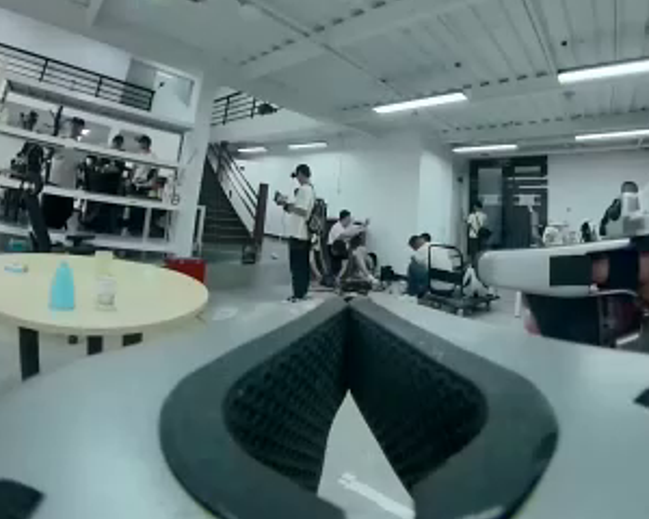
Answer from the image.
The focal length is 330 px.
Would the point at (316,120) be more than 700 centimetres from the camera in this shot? no
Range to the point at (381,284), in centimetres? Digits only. 533.1
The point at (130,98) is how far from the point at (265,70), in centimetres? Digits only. 593.7
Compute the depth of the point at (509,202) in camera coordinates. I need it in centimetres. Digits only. 569.8
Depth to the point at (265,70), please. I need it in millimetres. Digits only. 3345
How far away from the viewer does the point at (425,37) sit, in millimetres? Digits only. 2516
